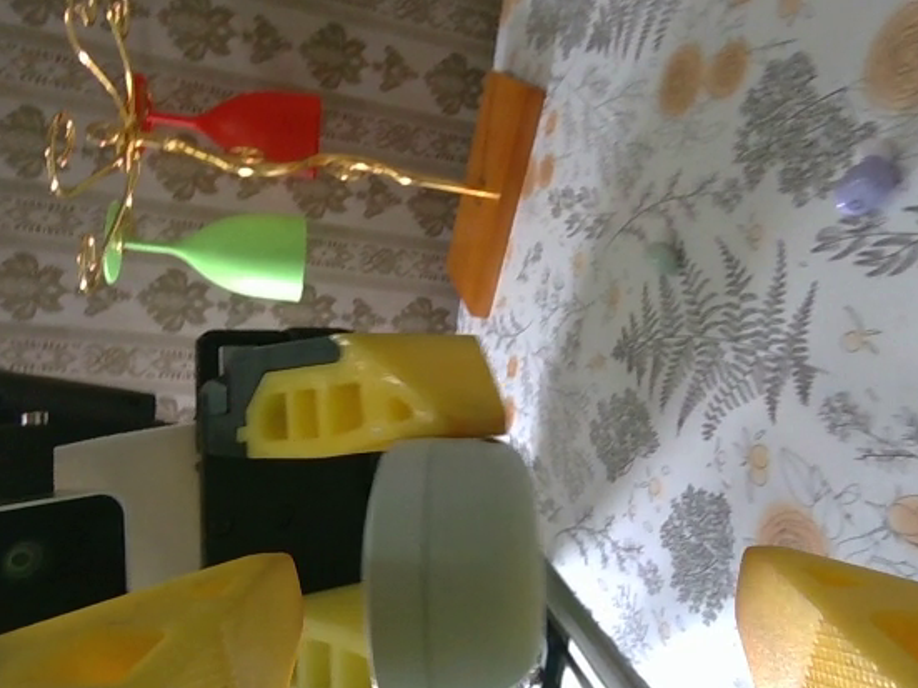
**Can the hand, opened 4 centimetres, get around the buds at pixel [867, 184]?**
yep

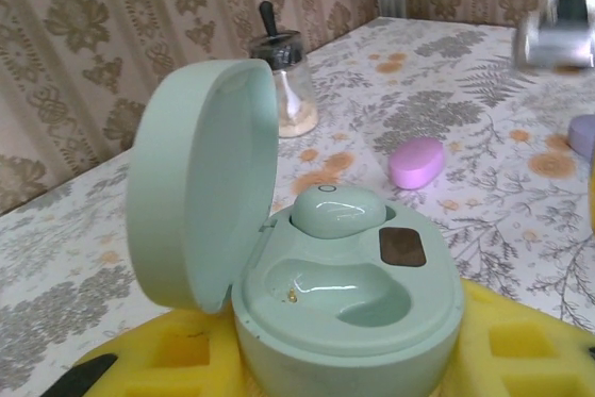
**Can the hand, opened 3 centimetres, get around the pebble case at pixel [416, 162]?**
nope

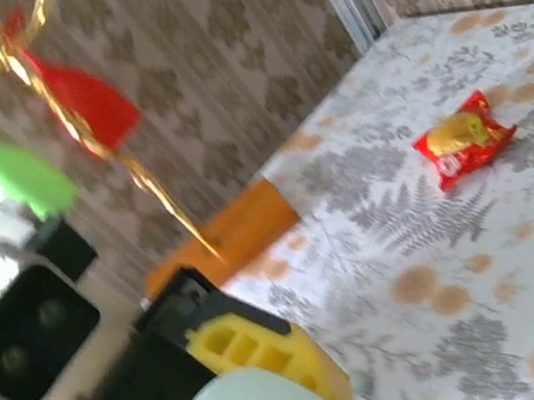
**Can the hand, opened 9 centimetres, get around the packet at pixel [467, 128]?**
yep

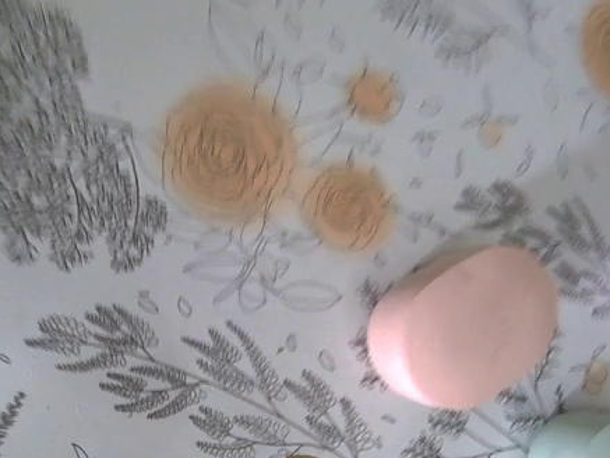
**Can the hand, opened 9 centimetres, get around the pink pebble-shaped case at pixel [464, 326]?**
yep

